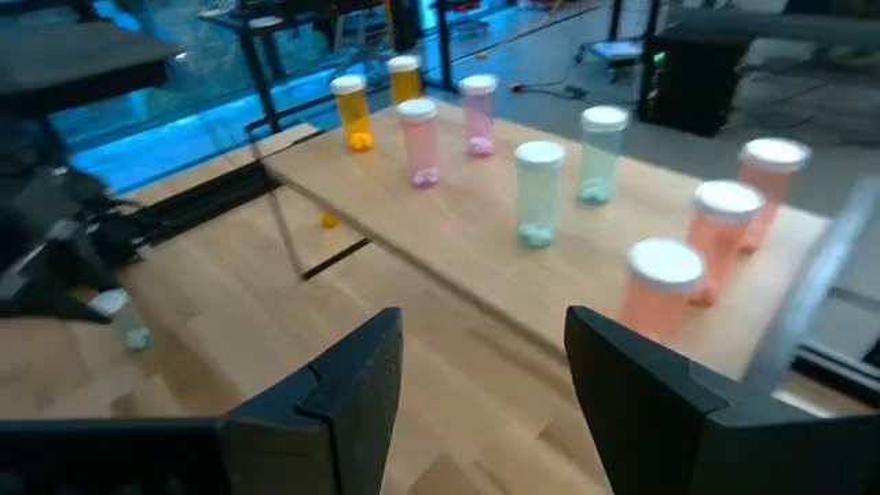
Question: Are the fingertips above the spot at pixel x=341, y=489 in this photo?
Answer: Yes.

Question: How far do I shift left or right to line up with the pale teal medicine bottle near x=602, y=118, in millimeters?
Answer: Right by 85 mm.

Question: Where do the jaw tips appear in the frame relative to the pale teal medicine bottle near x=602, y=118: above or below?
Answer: Below.

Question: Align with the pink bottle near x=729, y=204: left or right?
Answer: Right.

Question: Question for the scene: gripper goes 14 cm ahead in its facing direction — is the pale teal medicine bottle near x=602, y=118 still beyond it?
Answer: Yes.

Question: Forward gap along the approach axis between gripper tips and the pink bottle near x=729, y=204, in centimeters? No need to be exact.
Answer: About 10 cm.

